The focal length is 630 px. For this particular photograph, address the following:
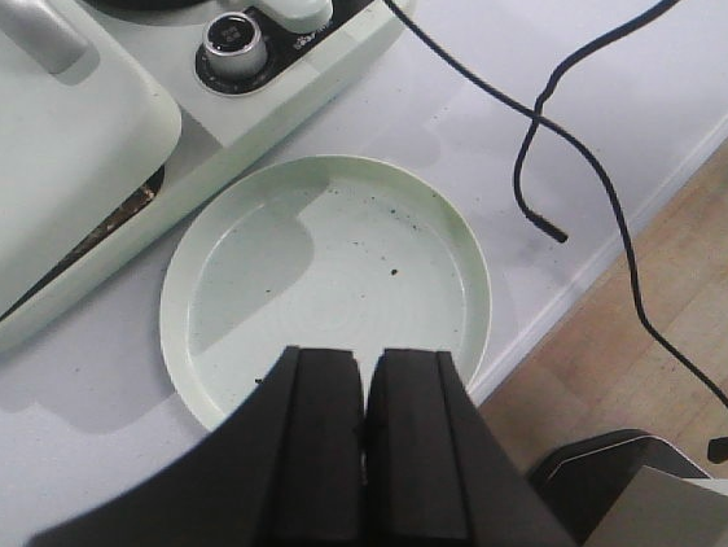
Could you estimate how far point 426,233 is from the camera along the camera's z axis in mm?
383

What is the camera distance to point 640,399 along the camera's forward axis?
115.1 centimetres

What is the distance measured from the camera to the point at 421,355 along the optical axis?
0.105 metres

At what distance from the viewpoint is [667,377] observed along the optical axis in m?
1.164

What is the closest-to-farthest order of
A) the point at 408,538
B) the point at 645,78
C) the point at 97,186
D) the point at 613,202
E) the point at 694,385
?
the point at 408,538 < the point at 97,186 < the point at 613,202 < the point at 645,78 < the point at 694,385

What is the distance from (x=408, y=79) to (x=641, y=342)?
3.074 feet

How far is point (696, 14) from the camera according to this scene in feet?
1.456

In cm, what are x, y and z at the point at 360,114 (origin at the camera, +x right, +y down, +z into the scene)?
(-0.2, -10.7, 42.3)

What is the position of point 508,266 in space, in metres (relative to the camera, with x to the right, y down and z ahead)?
(0.086, -0.004, 0.378)

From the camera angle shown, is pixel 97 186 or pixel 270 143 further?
pixel 270 143

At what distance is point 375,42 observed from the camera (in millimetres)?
385

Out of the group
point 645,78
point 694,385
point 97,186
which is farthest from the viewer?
point 694,385

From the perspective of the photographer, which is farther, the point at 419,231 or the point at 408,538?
the point at 419,231

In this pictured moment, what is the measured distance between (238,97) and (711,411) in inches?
43.04

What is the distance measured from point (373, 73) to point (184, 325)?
21.3 centimetres

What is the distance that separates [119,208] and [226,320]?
85 millimetres

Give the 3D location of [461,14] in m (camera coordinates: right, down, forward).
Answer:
(0.071, -0.187, 0.454)

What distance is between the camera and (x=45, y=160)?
0.949 feet

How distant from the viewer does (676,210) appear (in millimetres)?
1289

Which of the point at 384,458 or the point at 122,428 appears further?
the point at 122,428

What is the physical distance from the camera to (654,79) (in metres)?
0.425

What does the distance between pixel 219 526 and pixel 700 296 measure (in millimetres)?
1327

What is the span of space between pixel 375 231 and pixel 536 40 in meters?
0.188
